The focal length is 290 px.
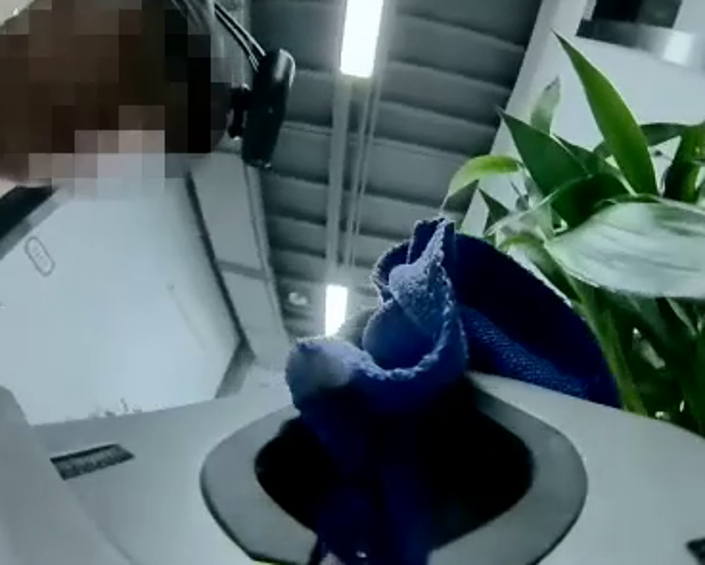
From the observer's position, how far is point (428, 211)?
9.060ft

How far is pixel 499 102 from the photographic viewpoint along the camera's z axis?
5.913 feet

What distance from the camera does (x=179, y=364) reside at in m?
3.638

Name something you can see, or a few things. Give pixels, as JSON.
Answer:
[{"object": "cloth", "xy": [403, 364]}]

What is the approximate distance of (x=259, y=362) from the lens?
18.038ft

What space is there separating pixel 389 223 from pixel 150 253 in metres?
2.512

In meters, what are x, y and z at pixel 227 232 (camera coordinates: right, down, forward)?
(-1.324, -0.484, 2.981)

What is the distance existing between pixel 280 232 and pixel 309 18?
230.8cm

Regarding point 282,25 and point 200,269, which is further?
point 200,269

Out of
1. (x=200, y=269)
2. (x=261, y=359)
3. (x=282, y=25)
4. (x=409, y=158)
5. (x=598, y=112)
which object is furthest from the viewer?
(x=261, y=359)

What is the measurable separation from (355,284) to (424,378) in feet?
12.361

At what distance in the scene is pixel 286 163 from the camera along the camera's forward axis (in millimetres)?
2703

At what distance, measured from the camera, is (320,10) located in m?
1.578

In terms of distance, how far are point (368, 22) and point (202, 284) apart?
3624mm

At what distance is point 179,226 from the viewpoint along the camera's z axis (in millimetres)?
3119

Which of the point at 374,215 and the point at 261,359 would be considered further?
the point at 261,359

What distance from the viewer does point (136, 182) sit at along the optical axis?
2349 mm

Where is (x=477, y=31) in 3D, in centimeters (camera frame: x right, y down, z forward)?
(84.5, -175.1, 144.7)
